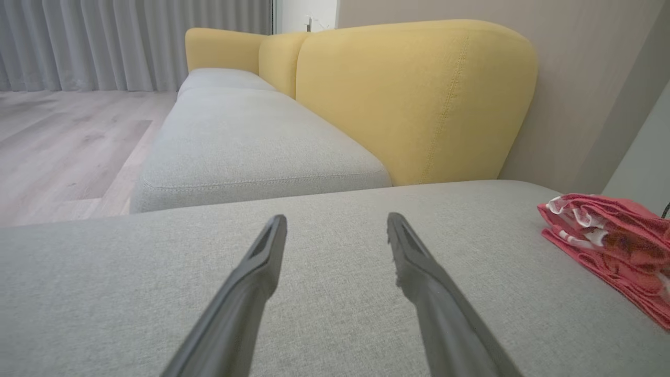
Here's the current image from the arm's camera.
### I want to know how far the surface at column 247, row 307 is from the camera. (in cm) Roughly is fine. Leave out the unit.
7

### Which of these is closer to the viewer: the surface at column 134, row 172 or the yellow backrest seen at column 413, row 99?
yellow backrest seen at column 413, row 99

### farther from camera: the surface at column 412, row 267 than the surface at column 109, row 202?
No.

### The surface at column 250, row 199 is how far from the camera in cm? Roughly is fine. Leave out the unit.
49

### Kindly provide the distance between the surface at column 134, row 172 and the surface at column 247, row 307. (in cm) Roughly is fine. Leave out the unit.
144

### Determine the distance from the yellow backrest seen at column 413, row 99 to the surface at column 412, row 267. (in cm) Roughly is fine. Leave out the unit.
62

